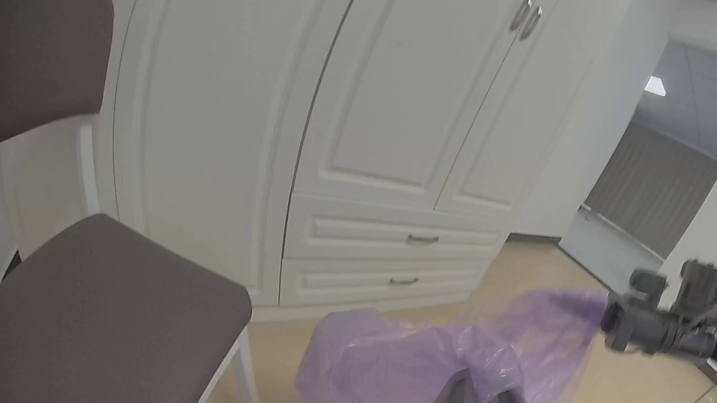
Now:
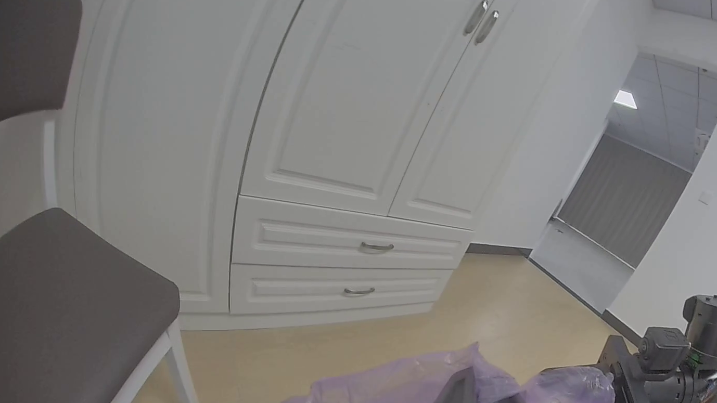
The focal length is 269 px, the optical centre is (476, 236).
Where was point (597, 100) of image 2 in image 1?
[628, 90]
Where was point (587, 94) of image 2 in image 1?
[620, 85]
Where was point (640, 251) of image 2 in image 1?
[670, 242]
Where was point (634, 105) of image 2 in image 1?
[663, 92]
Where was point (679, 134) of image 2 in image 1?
[709, 122]
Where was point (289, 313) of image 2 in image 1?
[336, 303]
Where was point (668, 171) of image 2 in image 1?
[698, 160]
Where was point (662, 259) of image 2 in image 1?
[691, 251]
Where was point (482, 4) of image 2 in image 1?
[527, 0]
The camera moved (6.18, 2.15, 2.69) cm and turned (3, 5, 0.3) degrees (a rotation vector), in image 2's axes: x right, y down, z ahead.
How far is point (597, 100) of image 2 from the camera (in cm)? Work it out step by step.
Match in image 1: (628, 90)
Lens distortion: too large to triangulate
Estimated depth ≈ 209.0 cm
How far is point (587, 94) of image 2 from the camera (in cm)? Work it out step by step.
Match in image 1: (620, 85)
Lens distortion: too large to triangulate
Estimated depth ≈ 195.7 cm
